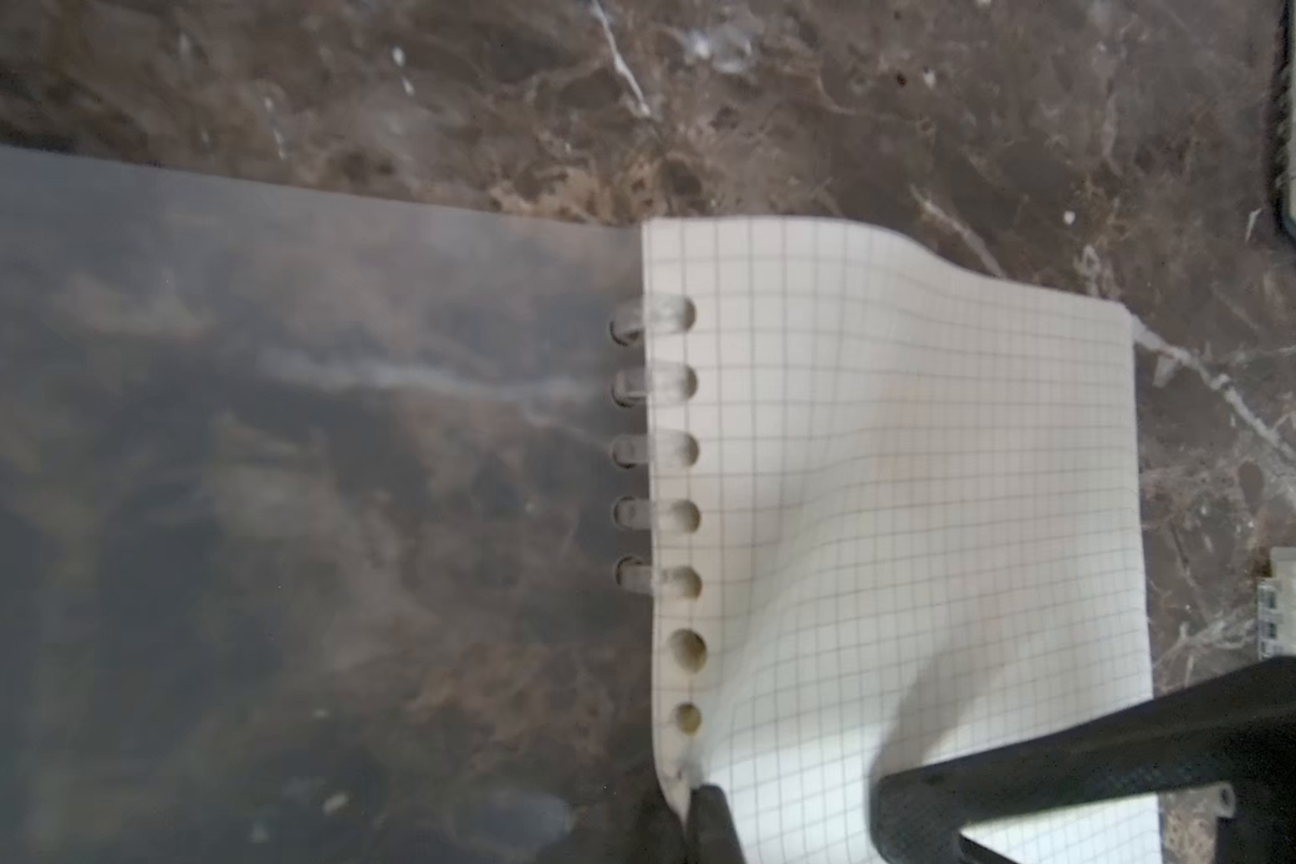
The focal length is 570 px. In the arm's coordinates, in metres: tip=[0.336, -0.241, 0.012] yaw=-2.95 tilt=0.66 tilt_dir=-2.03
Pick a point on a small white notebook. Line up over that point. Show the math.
Small white notebook: at (914, 615)
Where the gripper would land: (665, 803)
Gap right in the picture ≈ 0.055 m
Gap up in the picture ≈ 0.028 m
Picture right, in the arm's axes = (cos(yaw), sin(yaw)) = (cos(-2.95), sin(-2.95)) = (-0.982, -0.190)
Picture up, in the arm's axes = (-sin(yaw), cos(yaw)) = (0.190, -0.982)
Move = gap right × picture right + gap up × picture up = 0.055 × (-0.982, -0.190) + 0.028 × (0.190, -0.982) = (-0.049, -0.038) m
New position = tip + move = (0.336, -0.241) + (-0.049, -0.038) = (0.287, -0.279) m
Length of the move = √((-0.049)² + (-0.038)²) = 0.062 m
Lined up already (within 0.02 m)? 0.062 ≥ 0.02, so no
